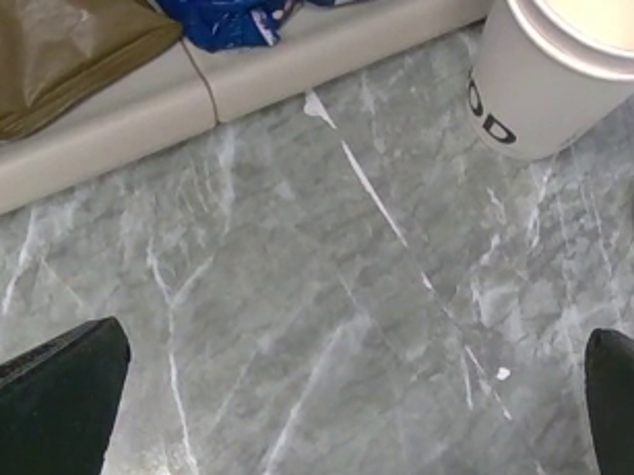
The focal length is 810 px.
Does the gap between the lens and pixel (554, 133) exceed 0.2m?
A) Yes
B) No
A
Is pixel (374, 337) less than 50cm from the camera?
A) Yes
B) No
A
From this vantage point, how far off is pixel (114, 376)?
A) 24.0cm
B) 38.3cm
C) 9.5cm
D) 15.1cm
D
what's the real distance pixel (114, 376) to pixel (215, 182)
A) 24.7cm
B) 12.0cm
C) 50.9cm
A
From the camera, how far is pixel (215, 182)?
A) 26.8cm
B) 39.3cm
B
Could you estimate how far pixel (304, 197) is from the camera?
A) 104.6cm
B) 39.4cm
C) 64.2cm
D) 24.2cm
B
